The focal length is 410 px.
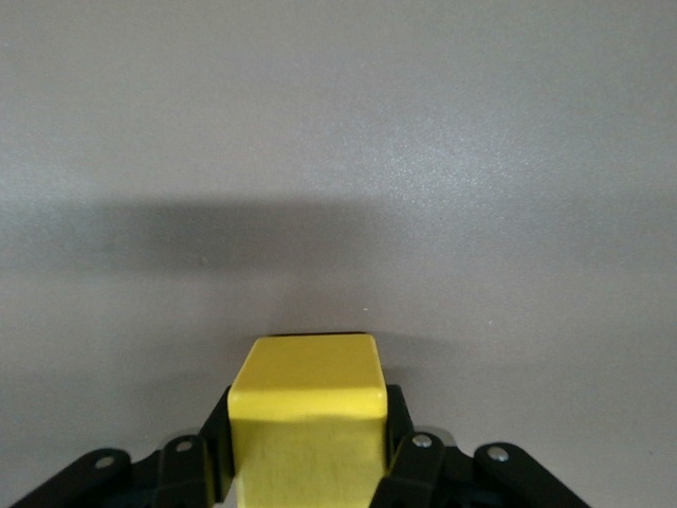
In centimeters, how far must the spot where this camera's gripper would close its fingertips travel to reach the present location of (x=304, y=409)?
4.3

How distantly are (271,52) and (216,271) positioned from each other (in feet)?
0.288

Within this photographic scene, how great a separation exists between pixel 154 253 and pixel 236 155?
5.1 centimetres

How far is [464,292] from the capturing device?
0.168 meters

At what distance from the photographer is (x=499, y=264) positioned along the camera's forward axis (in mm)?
167

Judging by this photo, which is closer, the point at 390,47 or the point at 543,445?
the point at 390,47

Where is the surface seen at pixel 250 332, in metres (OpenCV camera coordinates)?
(-0.037, 0.032, 0.168)

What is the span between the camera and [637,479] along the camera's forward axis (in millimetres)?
180

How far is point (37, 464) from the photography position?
6.83 inches

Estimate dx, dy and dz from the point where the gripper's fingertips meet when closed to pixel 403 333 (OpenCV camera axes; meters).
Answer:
(0.037, -0.027, 0.006)

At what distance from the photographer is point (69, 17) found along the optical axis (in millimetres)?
152

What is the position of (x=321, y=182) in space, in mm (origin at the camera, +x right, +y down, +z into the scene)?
(-8, -29, 161)

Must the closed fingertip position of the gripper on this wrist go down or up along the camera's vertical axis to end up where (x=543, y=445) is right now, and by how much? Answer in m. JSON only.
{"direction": "down", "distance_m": 0.023}

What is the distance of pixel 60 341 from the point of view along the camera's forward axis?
0.167 meters

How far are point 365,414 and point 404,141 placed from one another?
3.99 inches

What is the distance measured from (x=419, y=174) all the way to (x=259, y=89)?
2.76 inches

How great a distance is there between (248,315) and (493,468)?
0.344 feet

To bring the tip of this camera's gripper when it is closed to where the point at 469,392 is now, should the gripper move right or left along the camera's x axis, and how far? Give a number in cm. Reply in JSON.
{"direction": "right", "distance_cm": 6.5}

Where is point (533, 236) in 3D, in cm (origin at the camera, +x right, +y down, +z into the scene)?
(7.8, -0.8, 16.6)

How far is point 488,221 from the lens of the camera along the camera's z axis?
0.540 ft

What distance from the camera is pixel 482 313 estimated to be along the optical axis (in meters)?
0.169

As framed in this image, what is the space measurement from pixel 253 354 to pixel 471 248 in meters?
0.095

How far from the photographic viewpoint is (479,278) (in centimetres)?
16.7
